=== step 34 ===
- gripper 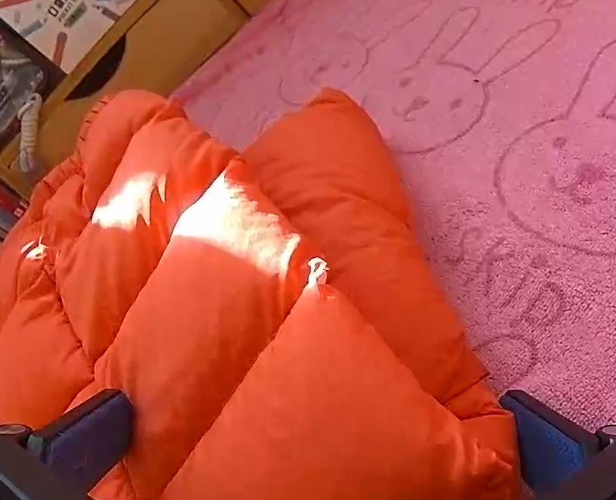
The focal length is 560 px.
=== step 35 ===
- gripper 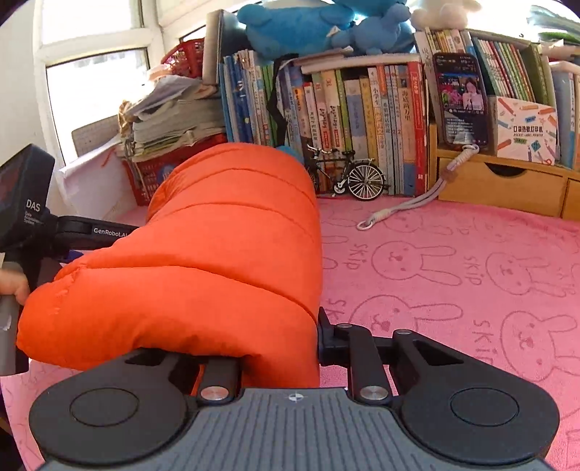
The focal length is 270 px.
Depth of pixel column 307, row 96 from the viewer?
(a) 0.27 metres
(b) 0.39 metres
b
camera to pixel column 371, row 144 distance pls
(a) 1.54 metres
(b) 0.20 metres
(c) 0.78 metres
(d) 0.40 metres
d
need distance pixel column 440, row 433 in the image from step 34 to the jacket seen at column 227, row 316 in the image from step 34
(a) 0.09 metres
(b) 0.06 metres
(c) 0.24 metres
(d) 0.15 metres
b
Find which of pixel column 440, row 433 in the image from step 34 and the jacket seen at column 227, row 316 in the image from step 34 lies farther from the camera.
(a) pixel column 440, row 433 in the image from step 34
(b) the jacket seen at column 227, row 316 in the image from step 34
b
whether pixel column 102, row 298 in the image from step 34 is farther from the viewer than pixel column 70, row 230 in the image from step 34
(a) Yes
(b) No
b
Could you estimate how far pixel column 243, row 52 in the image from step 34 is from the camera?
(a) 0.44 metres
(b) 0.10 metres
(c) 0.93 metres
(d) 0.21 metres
a
